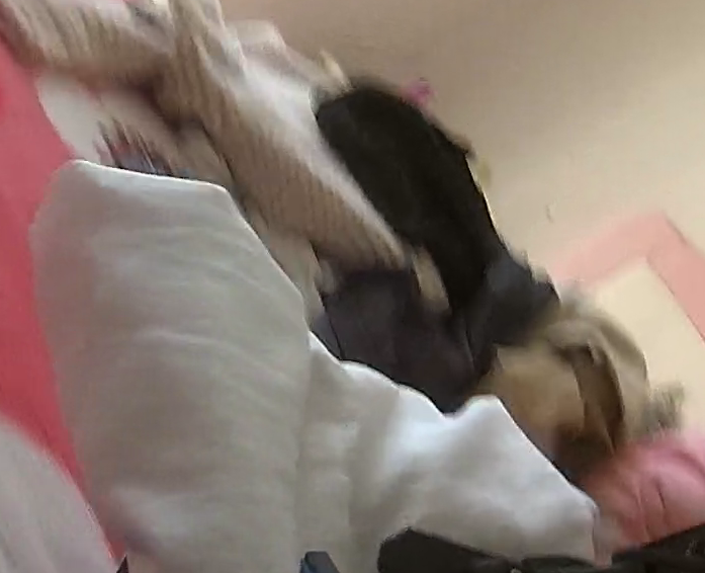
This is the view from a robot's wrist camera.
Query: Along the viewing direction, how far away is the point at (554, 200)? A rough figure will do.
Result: Roughly 2.0 metres
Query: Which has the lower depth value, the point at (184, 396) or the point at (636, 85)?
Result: The point at (184, 396)
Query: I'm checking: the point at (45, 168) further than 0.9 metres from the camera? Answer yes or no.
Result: No
